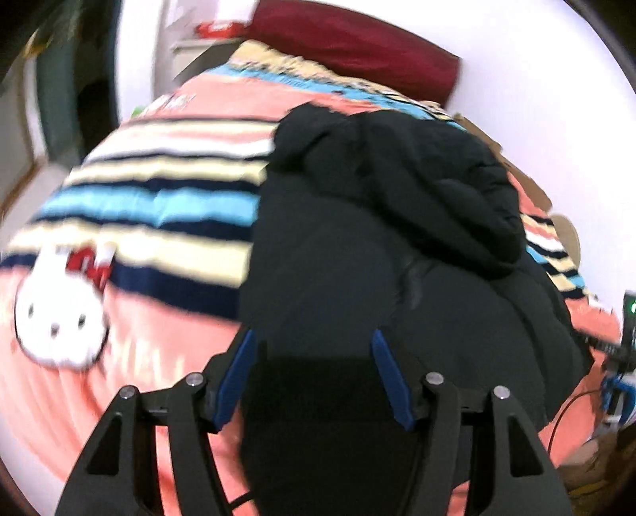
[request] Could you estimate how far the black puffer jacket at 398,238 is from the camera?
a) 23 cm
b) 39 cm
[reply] a
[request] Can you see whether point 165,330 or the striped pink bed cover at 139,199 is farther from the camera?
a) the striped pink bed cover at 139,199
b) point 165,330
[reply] a
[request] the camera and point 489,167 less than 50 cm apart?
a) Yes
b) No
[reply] a
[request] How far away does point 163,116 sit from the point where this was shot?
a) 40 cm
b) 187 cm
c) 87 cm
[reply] a
